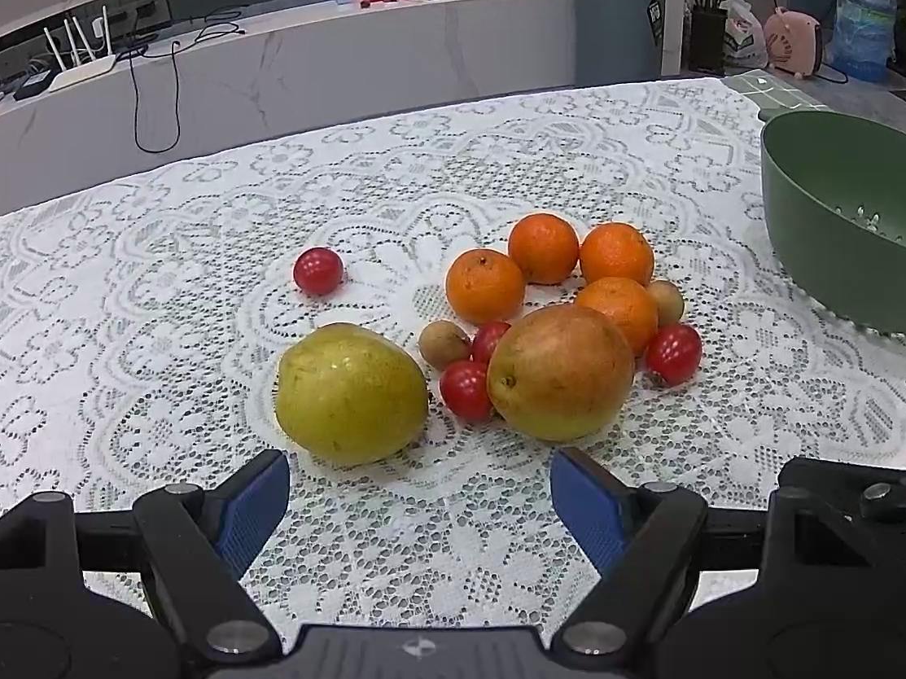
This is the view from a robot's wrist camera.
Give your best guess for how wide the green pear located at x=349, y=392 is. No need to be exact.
approximately 7 centimetres

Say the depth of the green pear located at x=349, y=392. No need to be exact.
approximately 26 centimetres

